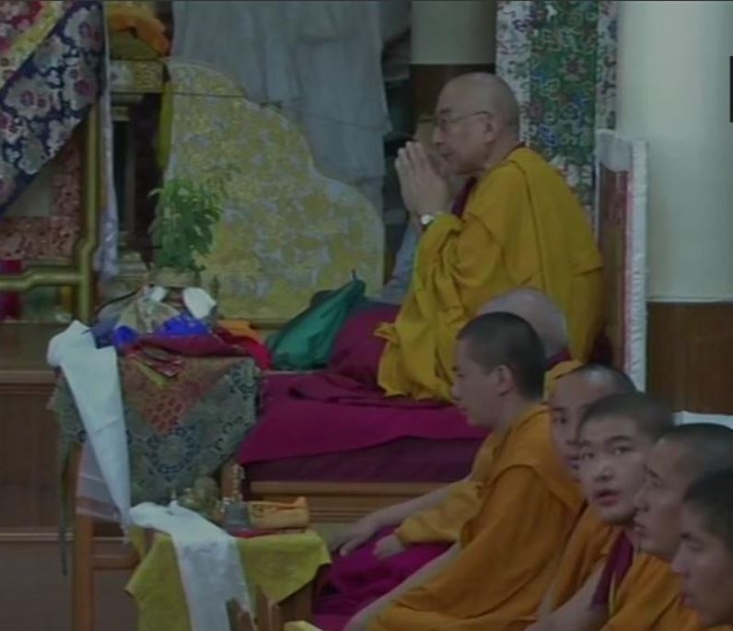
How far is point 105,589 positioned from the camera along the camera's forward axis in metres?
10.4

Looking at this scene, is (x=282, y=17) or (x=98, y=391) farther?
(x=282, y=17)

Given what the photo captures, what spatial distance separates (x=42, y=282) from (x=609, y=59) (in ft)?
7.06

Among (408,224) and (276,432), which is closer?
(276,432)

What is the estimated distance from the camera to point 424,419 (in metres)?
9.50

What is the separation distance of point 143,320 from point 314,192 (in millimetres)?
3624

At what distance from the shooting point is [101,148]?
1250 centimetres

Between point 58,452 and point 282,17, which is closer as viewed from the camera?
point 58,452

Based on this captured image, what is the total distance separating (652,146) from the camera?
29.6 feet

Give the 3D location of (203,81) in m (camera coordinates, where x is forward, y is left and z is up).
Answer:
(13.16, 0.55, 0.79)

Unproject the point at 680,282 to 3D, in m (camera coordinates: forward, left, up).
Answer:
(9.04, -0.73, 0.08)

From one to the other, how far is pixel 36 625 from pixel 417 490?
1079 mm

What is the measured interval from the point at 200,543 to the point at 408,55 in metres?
6.46

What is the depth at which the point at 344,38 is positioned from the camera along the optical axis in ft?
43.9

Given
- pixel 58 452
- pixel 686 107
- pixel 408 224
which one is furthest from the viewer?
pixel 408 224

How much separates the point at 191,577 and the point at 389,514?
3.52ft

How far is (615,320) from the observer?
31.7 ft

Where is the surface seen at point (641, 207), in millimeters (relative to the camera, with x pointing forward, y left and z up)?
(9000, -633, 248)

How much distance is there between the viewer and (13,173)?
1224 cm

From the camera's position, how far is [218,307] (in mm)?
12269

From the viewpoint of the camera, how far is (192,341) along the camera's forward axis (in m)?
9.49

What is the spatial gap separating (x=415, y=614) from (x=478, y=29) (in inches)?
257

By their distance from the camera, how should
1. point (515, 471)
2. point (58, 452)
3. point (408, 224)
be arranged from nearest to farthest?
point (515, 471), point (58, 452), point (408, 224)
